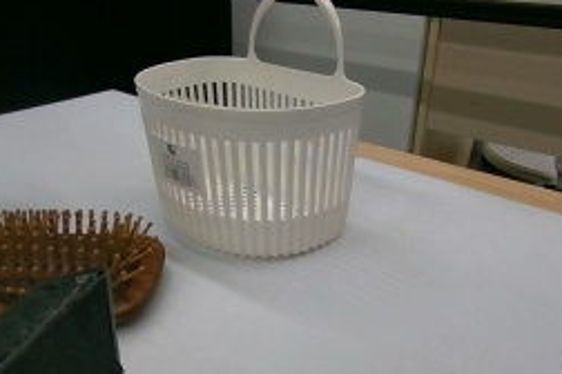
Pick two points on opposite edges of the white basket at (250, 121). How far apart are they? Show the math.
True size ≈ 13.5 cm
Edge pixels: (150, 148), (360, 105)
Apparent size = sqrt((360 - 150)^2 + (148 - 105)^2) = 214 px
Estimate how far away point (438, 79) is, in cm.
142.6
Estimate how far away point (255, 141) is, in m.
0.268
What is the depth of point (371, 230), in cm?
35.5
